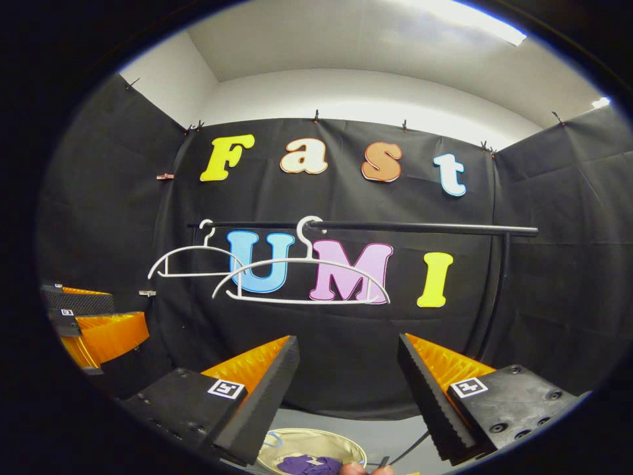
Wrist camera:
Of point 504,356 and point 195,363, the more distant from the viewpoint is point 195,363.
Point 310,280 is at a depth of 89cm.
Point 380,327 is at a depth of 85cm.
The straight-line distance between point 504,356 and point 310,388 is 103cm.
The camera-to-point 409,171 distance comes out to 92cm.
